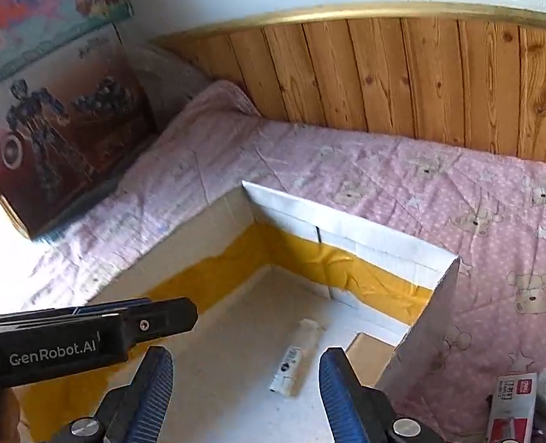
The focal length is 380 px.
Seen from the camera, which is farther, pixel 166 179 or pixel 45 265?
pixel 166 179

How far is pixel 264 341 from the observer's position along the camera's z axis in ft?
1.169

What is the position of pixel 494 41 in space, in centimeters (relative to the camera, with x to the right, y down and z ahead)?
(30.9, -25.6, 41.2)

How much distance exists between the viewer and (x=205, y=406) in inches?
12.22

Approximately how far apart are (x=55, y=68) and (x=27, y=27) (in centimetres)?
12.7

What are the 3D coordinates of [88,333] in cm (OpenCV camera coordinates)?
(-6.2, 3.7, 11.2)

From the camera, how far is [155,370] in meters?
0.097

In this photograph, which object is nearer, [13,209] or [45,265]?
[45,265]

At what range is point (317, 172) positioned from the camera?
0.580 metres

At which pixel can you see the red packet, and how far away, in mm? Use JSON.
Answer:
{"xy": [512, 409], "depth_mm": 215}

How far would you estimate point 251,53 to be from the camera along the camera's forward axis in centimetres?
70.1

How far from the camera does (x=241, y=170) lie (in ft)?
2.120

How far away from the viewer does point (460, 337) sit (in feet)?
0.995

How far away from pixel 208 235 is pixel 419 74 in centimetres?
41.7

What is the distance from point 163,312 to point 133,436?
0.108 metres

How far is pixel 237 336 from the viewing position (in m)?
0.369

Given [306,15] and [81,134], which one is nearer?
[306,15]

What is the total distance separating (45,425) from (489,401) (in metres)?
0.373
